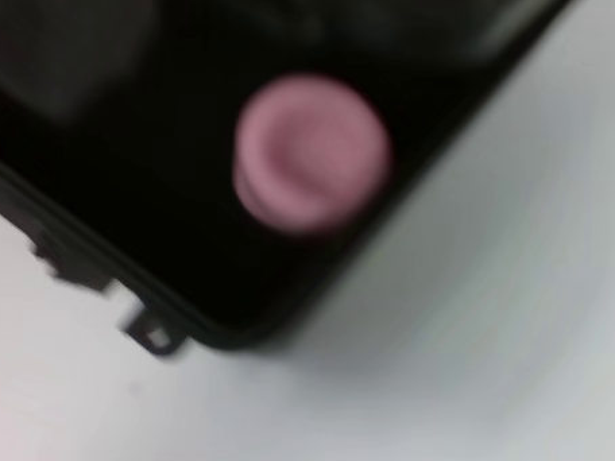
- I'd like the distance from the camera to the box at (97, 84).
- roughly 34.2 centimetres
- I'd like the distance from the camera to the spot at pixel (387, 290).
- roughly 33.5 centimetres
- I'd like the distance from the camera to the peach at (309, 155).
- roughly 31.2 centimetres
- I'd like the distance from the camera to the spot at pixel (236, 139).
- roughly 33.9 centimetres
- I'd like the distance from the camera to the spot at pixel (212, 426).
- roughly 32.7 centimetres
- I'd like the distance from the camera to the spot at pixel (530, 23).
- roughly 34.5 centimetres
